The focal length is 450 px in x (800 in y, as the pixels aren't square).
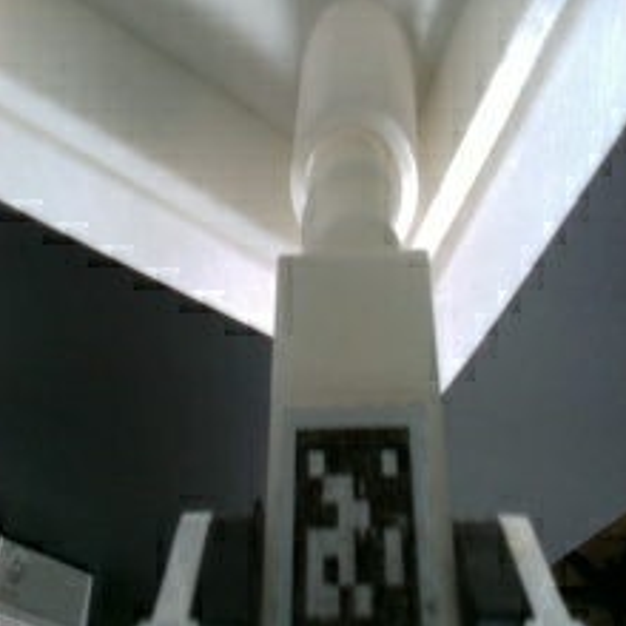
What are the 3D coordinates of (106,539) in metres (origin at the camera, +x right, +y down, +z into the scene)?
(-0.149, 0.092, 0.329)

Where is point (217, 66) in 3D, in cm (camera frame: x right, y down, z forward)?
(-2.8, -4.1, 13.3)

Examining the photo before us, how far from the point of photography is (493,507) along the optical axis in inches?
9.67

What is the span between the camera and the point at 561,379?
18.8 cm

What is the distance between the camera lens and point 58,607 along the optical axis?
1.180ft

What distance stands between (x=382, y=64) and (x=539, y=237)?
0.047 metres

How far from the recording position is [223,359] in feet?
0.676

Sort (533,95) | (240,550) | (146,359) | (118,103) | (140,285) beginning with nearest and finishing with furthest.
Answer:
(240,550) → (533,95) → (118,103) → (140,285) → (146,359)

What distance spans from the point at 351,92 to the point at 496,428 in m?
0.152

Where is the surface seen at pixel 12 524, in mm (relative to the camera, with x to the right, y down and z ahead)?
(-223, 88, 337)

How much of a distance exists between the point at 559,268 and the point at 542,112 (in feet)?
0.242

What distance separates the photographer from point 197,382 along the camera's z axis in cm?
21.8

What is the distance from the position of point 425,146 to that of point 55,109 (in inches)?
3.83

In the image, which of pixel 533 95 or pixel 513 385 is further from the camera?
pixel 513 385

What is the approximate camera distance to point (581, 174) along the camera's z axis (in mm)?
103

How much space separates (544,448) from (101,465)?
24.4cm

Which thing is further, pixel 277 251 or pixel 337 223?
pixel 277 251

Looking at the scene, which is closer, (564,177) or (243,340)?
(564,177)

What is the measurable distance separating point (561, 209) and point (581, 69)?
0.072ft

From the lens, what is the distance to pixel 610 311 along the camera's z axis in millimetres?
166

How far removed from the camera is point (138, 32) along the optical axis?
0.426 ft

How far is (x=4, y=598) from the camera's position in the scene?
349 mm

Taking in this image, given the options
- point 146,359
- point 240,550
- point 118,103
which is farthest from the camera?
point 146,359
